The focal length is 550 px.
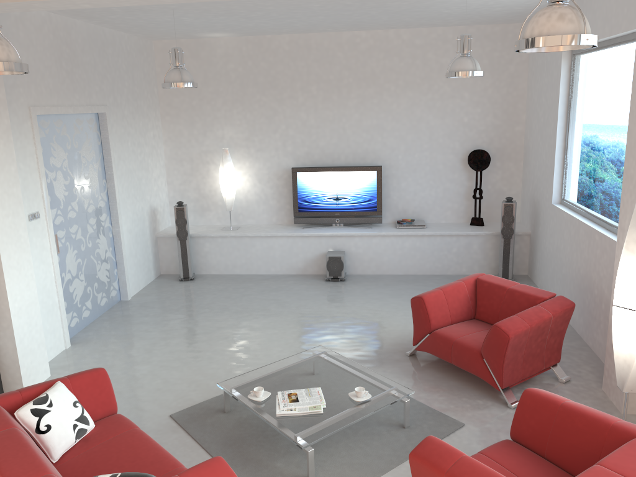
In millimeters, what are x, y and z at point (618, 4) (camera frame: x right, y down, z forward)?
(2662, -2073, 4882)

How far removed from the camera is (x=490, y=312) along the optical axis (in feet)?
17.4

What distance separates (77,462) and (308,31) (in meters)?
6.35

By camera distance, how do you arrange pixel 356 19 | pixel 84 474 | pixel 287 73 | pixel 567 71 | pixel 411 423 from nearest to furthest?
1. pixel 84 474
2. pixel 411 423
3. pixel 567 71
4. pixel 356 19
5. pixel 287 73

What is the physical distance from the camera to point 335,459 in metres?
3.93

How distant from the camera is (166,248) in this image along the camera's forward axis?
846 centimetres

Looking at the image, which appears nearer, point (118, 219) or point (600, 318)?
point (600, 318)

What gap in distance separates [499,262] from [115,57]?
19.1 feet

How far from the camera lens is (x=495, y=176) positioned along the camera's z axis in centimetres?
825

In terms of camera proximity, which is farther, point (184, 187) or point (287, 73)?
point (184, 187)

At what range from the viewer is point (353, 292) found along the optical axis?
745 centimetres

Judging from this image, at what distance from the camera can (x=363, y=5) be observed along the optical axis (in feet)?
19.5

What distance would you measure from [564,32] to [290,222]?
21.1 feet

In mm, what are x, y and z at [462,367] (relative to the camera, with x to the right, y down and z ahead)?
(1276, 1144, 4867)

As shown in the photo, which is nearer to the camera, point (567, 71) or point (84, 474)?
point (84, 474)

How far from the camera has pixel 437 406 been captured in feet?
15.1

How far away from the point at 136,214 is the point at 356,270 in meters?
3.26

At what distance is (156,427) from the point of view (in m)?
4.43

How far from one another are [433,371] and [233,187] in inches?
176

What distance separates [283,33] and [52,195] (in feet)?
13.3

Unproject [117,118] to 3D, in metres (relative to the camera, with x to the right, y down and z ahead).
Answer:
(-2.61, -1.56, 7.16)

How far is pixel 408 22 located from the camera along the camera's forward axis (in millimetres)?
7259

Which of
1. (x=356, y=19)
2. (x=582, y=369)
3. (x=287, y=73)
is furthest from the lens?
(x=287, y=73)
